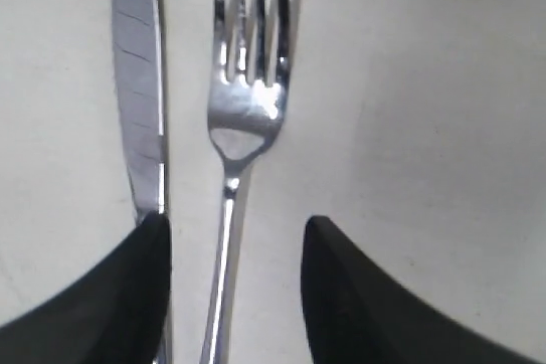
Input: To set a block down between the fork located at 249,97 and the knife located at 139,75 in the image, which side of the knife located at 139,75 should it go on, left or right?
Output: right
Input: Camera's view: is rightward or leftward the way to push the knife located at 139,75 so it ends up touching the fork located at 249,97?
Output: rightward
